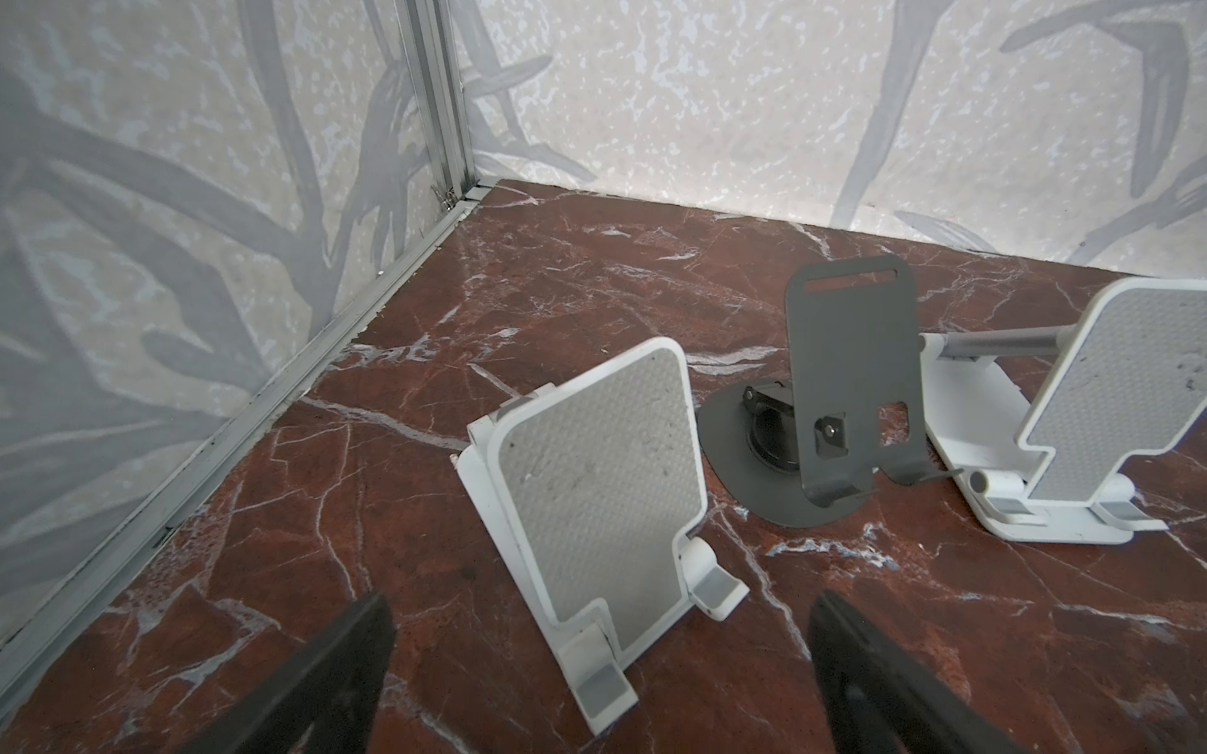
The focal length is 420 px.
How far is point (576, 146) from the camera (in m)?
0.421
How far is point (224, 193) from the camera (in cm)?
25.2
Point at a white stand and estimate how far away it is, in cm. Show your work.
Location: (1058, 438)
Edge pixels: (1063, 327), (1063, 541)
Size in the image = 541 - 327 = 214 px
Actual size ≈ 8.8 cm
Distance from the camera = focal length × actual size / size in the image = 420 × 8.8 / 214 = 17.3 cm
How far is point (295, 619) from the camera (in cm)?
16.0
